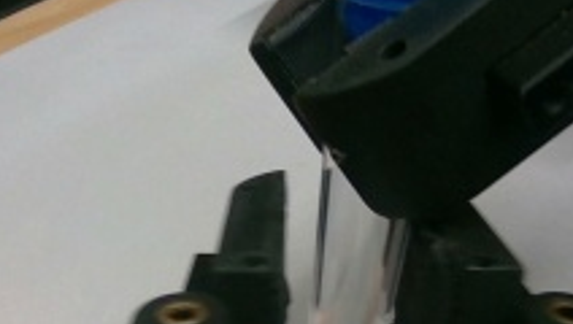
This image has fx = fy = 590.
How much distance separates the camera from the tube located at (350, 295) in cm? Answer in a sentence.
Answer:
The tube located at (350, 295) sits 8.5 centimetres from the camera.
The tube located at (350, 295) to the spot at pixel (339, 6), how far in cm? Answer in a sentence.
Answer:
The segment joining the tube located at (350, 295) and the spot at pixel (339, 6) has a length of 4.0 centimetres.
how far behind the spot at pixel (128, 303), depth-wise, is the spot at pixel (279, 136) in cm? Answer in a sentence.
Answer:
Behind the spot at pixel (128, 303), at a greater camera distance, sits the spot at pixel (279, 136), by 8.1 centimetres.
Now determine: the spot at pixel (422, 31) or the spot at pixel (171, 255), which is farther from the camera? Answer in a sentence.
Answer:
In this photo, of the spot at pixel (422, 31) and the spot at pixel (171, 255), the more distant one is the spot at pixel (171, 255).
